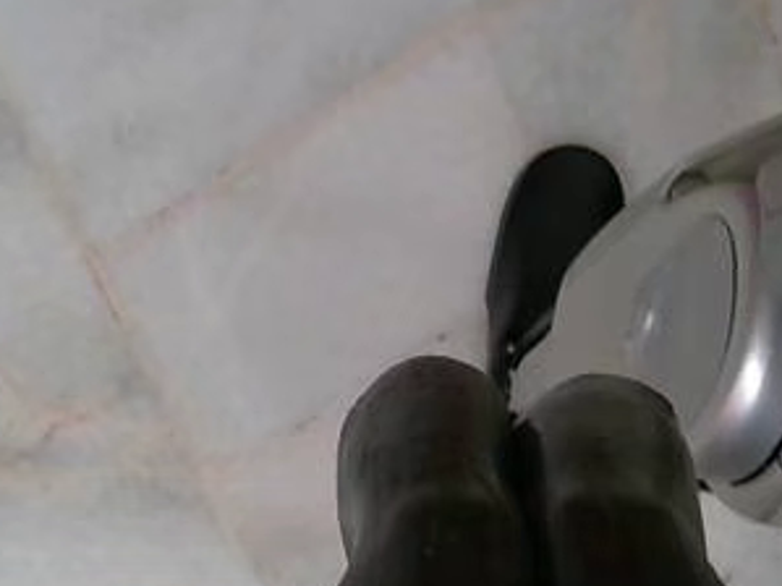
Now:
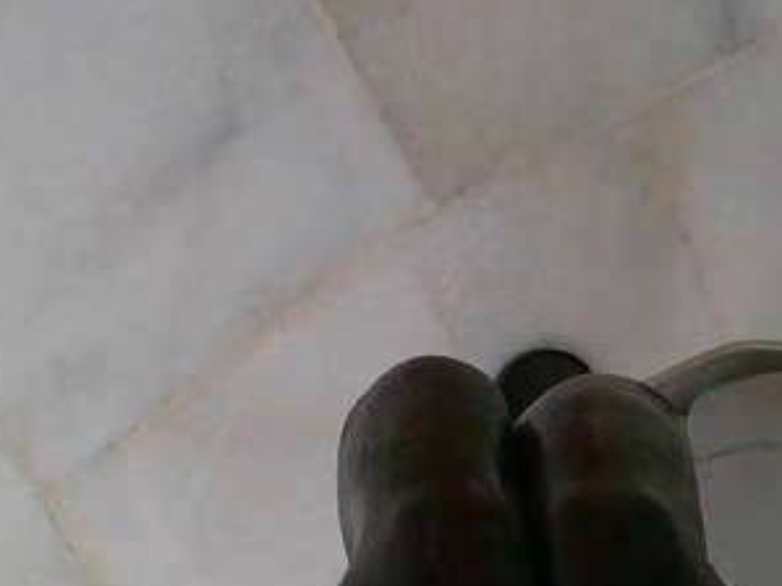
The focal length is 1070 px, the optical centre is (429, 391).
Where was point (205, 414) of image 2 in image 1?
[262, 186]
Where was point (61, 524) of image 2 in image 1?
[107, 289]
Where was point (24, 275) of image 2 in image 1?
[88, 27]
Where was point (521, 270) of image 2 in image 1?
[600, 60]
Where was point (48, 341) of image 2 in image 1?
[108, 97]
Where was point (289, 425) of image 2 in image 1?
[347, 203]
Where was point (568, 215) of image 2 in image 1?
[655, 6]
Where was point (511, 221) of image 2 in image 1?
[594, 7]
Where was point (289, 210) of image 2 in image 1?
out of view
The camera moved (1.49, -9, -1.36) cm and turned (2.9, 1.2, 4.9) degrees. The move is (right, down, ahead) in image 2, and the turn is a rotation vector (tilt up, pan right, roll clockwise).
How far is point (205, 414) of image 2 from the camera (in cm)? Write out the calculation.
Match in image 1: (262, 186)
Lens distortion: small
Corrected for the turn = (262, 186) rotated by (-2.9, -1.2, -4.9) degrees = (226, 257)
Disparity in y = 257 − 414 = -157 px
Pixels from centre = 257 − 391 = -134 px
Depth = (focal length × move down − pixels from centre × move ahead) / disparity = (1070 × (-9) − (-134) × (-1.36)) / (-157) = (-9630 − 182.24) / (-157) = -9812.24 / (-157) = 62.5 cm
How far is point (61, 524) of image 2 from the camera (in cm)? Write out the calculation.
Match in image 1: (107, 289)
Lens distortion: small
Corrected for the turn = (107, 289) rotated by (-2.9, -1.2, -4.9) degrees = (78, 372)
Disparity in y = 372 − 524 = -152 px
Pixels from centre = 372 − 391 = -19 px
Depth = (focal length × move down − pixels from centre × move ahead) / disparity = (1070 × (-9) − (-19) × (-1.36)) / (-152) = (-9630 − 25.84) / (-152) = -9655.84 / (-152) = 63.5 cm
